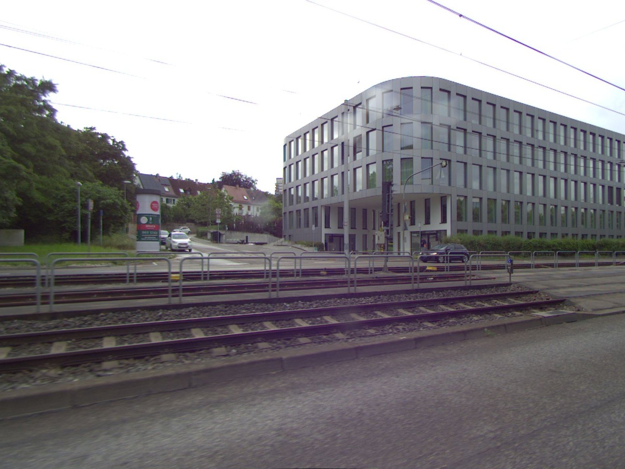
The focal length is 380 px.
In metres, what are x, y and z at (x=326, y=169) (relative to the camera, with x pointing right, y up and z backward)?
(1.89, 8.17, -50.21)

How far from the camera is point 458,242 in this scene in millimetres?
34309

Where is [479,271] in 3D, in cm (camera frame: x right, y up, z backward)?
(720, -152, -1645)

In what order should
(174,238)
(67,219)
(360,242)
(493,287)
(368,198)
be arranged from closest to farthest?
(493,287) → (67,219) → (174,238) → (368,198) → (360,242)

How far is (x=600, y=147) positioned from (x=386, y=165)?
127ft

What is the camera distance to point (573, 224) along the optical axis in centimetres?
5258

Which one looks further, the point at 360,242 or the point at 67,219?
the point at 360,242

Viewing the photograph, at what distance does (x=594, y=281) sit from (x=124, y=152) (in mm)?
55213

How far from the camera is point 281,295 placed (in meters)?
8.80

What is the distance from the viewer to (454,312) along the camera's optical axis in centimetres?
769

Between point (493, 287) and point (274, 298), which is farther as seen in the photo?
point (493, 287)

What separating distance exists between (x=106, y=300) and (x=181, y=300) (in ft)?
4.35

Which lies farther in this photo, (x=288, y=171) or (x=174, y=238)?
(x=288, y=171)

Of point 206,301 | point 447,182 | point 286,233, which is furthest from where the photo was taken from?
point 286,233

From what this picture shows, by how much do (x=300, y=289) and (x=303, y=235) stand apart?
45.8m

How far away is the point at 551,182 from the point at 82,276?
180 feet

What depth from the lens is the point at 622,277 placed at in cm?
1447

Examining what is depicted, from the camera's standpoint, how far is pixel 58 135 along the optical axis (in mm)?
32205

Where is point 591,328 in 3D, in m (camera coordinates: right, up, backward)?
(4.66, -1.50, -6.32)

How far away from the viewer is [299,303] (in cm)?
862

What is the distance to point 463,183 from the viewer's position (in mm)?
41904

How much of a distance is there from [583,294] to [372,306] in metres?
5.73

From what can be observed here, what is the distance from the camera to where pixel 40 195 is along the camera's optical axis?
90.1 ft
